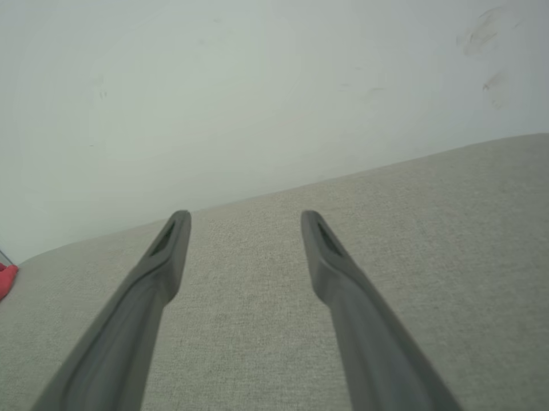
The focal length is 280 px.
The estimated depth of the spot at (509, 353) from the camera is 18.6 centimetres.
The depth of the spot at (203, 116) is 59.4 centimetres.
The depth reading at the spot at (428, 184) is 36.1 centimetres.
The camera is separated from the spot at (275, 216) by 39.6 centimetres.
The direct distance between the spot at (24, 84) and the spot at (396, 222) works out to 81.5 centimetres.
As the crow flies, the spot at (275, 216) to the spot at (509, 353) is 26.9 centimetres.
